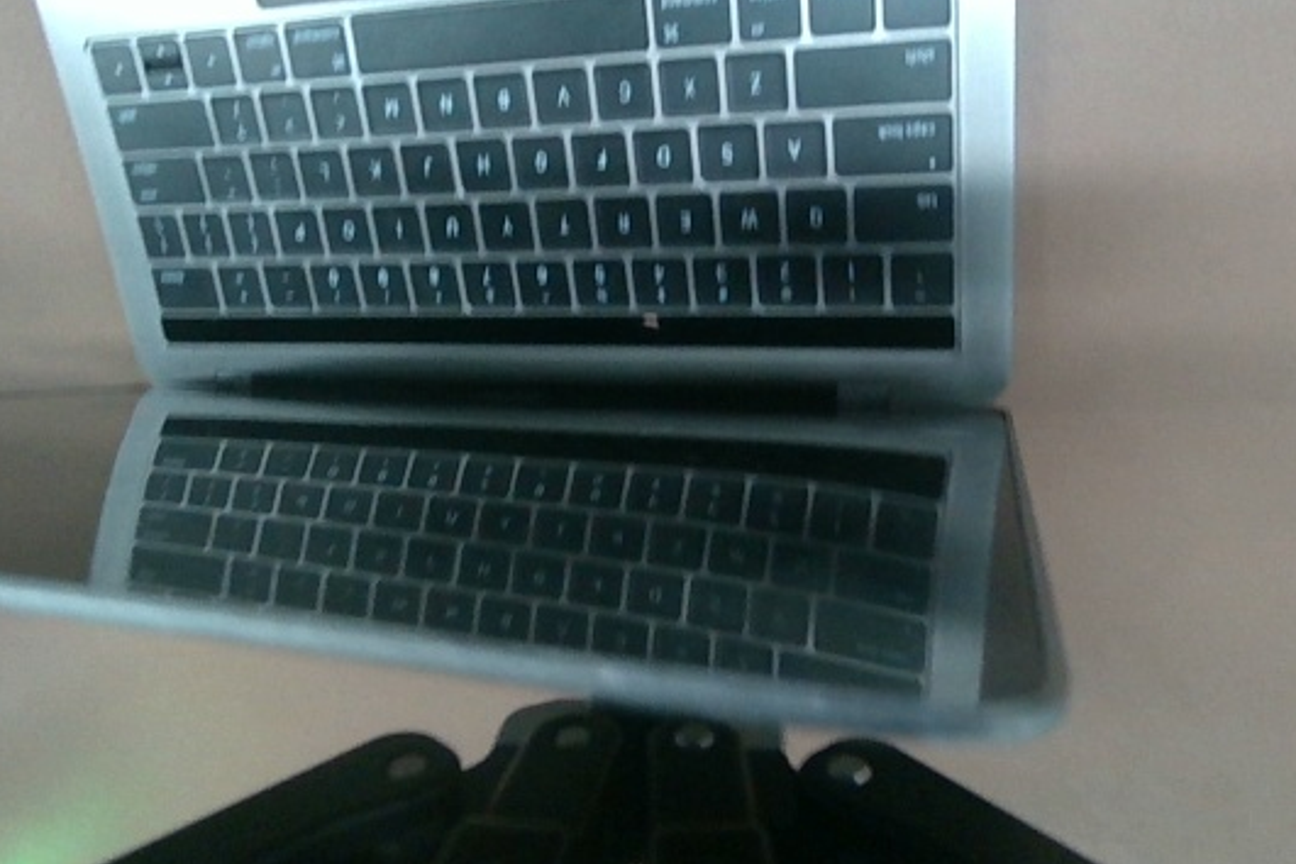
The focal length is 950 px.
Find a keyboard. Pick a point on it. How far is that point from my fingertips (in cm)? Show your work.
Where the fingertips would meet: pixel (664, 669), depth ~ 16.4 cm
Keyboard: pixel (696, 162), depth ~ 26.6 cm
Ahead = object depth - fingertip depth = 26.6 - 16.4 = 10.2 cm
Right of the fingertips ~ 0.3 cm
Down from the fingertips ~ -10.6 cm
Total distance = sqrt(ahead**2 + right**2 + down**2) = sqrt(10.2**2 + 0.3**2 + (-10.6)**2) = 14.7 cm
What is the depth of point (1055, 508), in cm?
27.7
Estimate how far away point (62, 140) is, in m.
0.33
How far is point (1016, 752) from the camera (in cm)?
30.6
